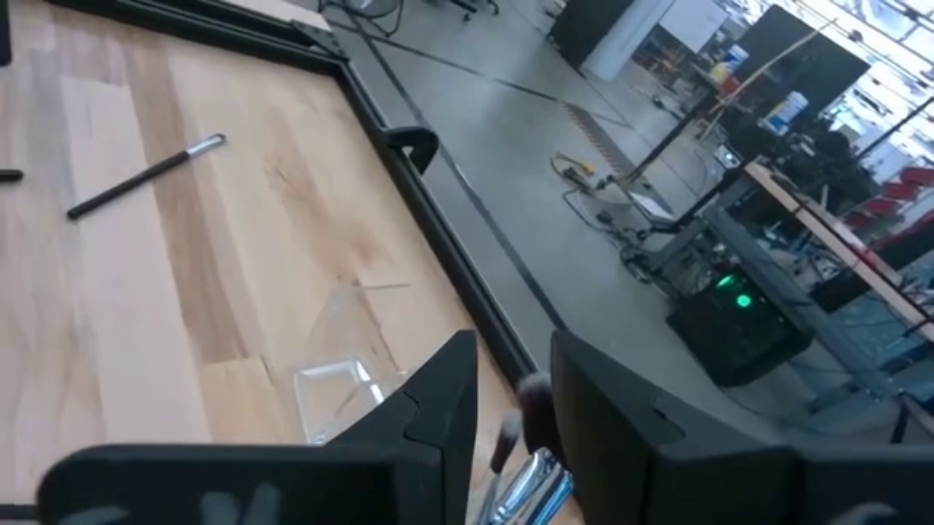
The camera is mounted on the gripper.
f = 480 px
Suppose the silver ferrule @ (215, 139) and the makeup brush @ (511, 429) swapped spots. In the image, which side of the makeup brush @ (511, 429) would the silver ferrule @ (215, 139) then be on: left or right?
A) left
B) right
B
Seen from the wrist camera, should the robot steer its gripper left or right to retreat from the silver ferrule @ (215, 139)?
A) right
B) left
A
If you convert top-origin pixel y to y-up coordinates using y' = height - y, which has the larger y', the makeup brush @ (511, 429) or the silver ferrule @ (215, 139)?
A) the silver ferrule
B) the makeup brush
A
